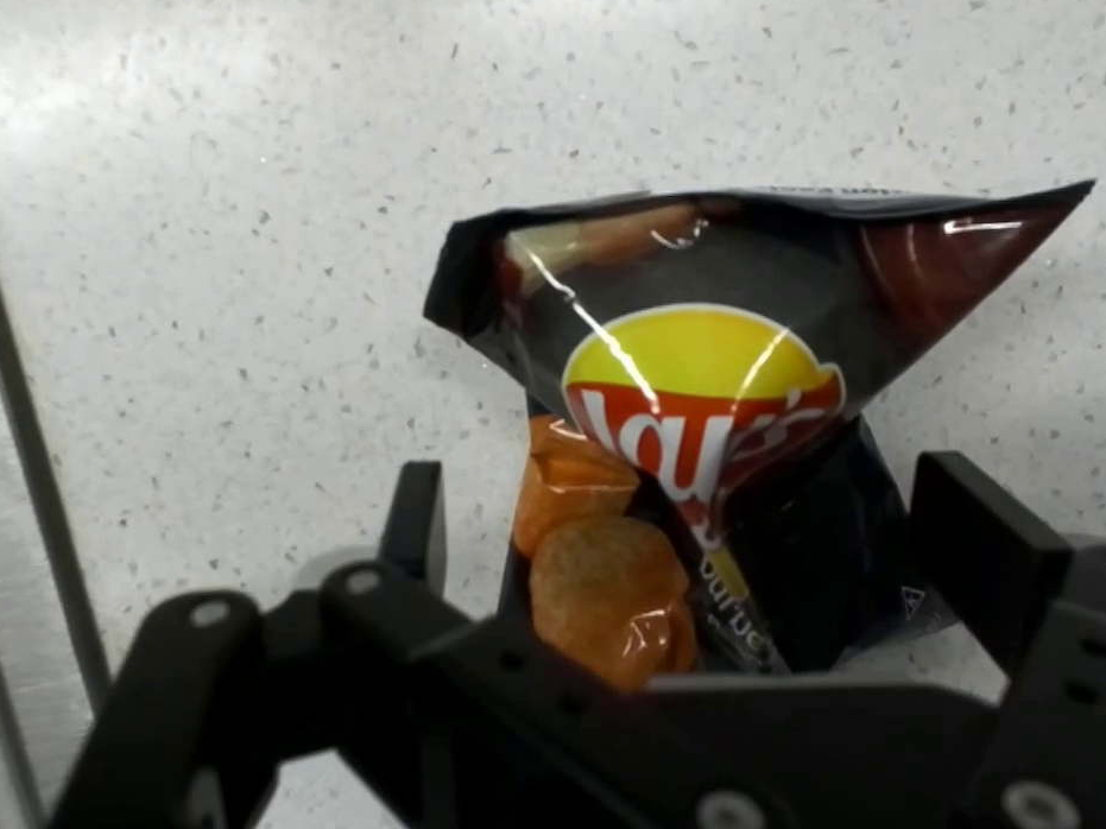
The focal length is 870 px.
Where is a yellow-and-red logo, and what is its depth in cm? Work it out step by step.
Pixel: (699, 387)
Endpoints: (619, 319), (775, 461)
Size in the image = sqrt((775 - 619)^2 + (461 - 319)^2) = 211 px
True size ≈ 4.0 cm
Distance = focal length * true size / size in the image = 870 * 4.0 / 211 = 16.5 cm
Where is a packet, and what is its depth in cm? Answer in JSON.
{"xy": [703, 320], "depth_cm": 15.5}
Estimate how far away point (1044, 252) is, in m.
0.222
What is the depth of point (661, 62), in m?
0.217
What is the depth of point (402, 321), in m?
0.229
